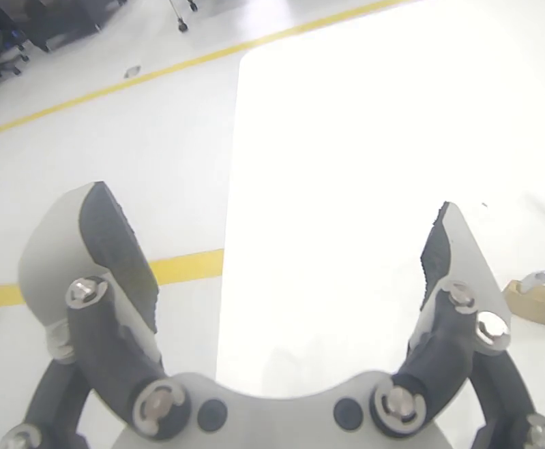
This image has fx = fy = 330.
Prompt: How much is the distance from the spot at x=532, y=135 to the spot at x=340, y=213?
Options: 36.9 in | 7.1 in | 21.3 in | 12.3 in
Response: 7.1 in

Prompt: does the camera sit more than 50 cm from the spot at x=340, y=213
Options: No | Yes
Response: No

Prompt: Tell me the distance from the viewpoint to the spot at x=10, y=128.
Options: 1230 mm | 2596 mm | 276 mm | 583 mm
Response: 2596 mm

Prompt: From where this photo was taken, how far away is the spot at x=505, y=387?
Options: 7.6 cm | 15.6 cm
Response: 7.6 cm

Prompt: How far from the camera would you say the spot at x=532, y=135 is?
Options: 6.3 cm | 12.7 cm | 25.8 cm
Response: 25.8 cm

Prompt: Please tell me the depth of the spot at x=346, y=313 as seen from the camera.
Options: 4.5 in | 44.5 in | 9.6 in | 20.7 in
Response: 9.6 in

